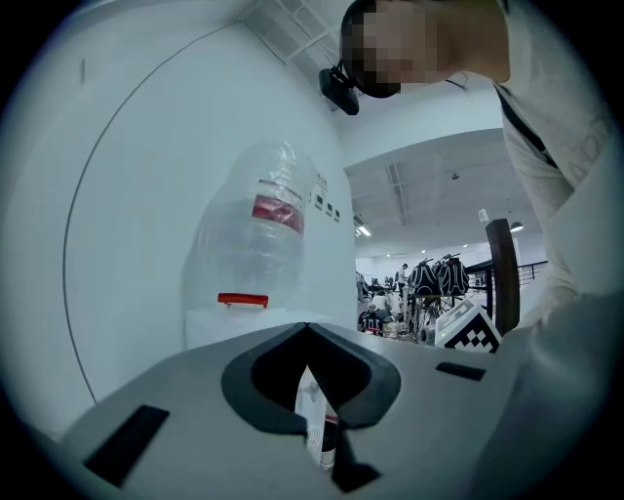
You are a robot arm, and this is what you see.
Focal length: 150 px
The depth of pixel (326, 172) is 1.12m.
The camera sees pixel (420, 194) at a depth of 3.64m.
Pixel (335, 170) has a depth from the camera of 1.29m.
